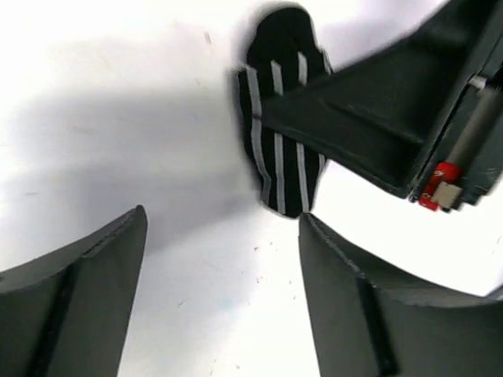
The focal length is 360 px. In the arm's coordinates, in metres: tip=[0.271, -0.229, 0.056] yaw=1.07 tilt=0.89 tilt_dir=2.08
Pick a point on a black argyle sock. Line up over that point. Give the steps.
Black argyle sock: pixel (285, 60)
Where the gripper would land: (175, 196)
Gap right in the picture ≈ 0.051 m
Gap up in the picture ≈ 0.071 m
Picture right, in the arm's axes = (cos(yaw), sin(yaw)) = (cos(1.07), sin(1.07)) = (0.480, 0.877)
Picture up, in the arm's axes = (-sin(yaw), cos(yaw)) = (-0.877, 0.480)
Move = gap right × picture right + gap up × picture up = 0.051 × (0.480, 0.877) + 0.071 × (-0.877, 0.480) = (-0.038, 0.079) m
Target = tip + move = (0.271, -0.229) + (-0.038, 0.079) = (0.233, -0.150) m
Distance to move = √((-0.038)² + 0.079²) = 0.088 m
Lined up to begin with (within 0.02 m)? 0.088 ≥ 0.02, so no
